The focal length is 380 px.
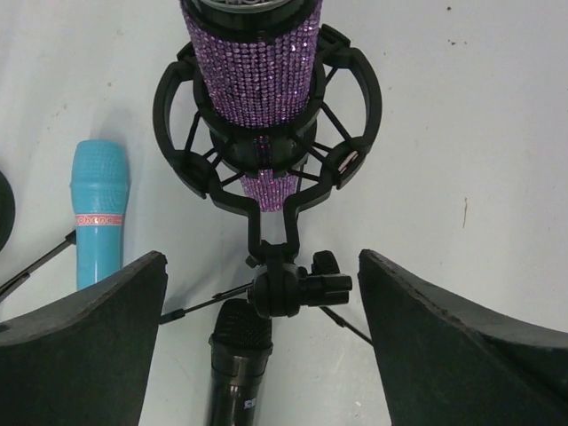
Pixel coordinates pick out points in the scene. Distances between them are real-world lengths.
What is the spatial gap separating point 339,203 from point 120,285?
25.0 centimetres

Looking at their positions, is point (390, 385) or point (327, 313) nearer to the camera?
point (390, 385)

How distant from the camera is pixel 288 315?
13.9 centimetres

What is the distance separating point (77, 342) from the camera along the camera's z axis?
0.246 feet

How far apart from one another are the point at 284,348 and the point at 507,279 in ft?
0.631

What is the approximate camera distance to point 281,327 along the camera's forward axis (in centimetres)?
32.2

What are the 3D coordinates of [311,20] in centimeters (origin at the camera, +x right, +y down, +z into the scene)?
(0.7, -5.3, 10.5)

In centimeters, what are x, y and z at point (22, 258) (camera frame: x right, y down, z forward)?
(-24.0, 4.2, 33.5)

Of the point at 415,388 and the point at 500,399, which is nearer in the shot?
the point at 500,399

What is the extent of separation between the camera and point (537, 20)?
34.5 cm

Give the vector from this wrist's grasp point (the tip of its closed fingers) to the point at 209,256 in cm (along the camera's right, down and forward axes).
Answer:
(-5.6, 2.0, 18.1)

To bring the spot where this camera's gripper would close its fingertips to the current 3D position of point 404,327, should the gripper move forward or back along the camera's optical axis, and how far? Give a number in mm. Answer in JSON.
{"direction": "back", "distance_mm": 45}

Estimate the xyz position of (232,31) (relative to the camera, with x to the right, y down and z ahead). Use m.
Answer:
(-0.014, -0.047, 0.098)

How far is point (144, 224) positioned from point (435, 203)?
0.254m

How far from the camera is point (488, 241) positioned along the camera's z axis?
0.325 m

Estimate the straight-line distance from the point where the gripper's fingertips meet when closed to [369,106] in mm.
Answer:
78

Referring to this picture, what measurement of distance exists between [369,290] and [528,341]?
0.074 meters

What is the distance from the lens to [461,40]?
13.58 inches

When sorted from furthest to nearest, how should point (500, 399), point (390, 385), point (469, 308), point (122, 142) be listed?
point (122, 142)
point (390, 385)
point (469, 308)
point (500, 399)

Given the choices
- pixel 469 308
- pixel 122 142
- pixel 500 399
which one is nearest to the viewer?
pixel 500 399

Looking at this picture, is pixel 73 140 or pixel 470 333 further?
pixel 73 140

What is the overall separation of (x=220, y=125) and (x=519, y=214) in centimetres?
28.6

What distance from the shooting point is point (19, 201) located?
1.116 feet

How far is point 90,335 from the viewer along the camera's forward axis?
80 mm

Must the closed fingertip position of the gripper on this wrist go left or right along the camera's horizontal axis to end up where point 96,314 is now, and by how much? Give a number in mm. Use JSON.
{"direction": "left", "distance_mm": 34}

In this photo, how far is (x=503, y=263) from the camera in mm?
323

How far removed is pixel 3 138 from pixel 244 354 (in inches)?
12.00
